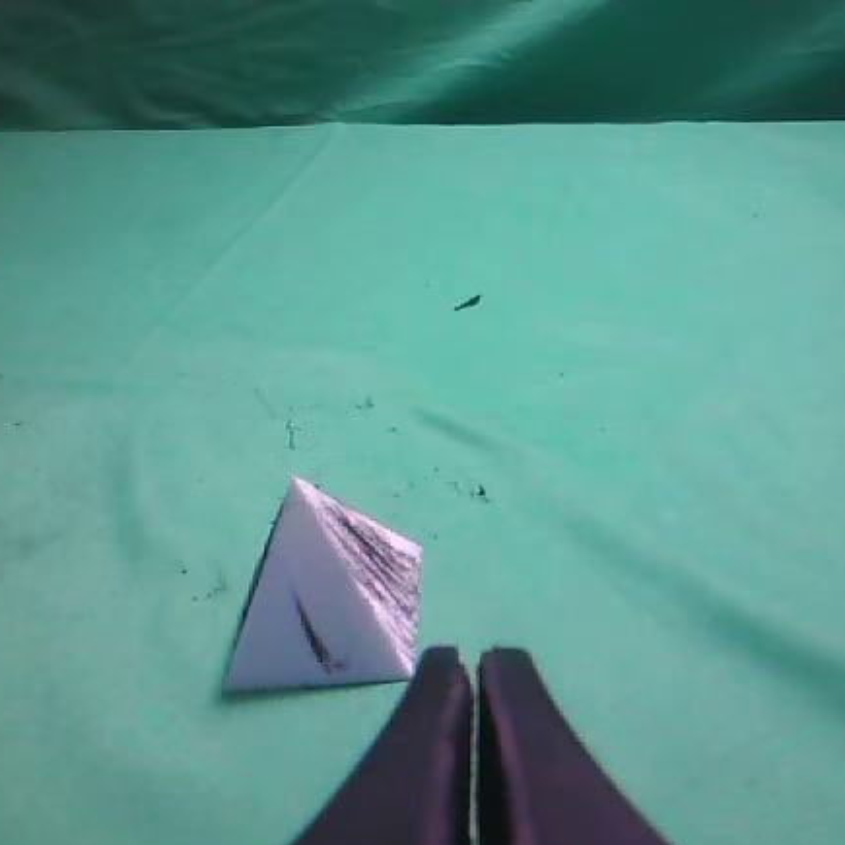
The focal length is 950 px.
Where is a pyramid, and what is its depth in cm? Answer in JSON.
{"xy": [329, 593], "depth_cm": 28.5}
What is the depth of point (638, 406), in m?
0.380
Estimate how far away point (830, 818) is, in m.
0.236
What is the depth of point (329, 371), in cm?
43.0
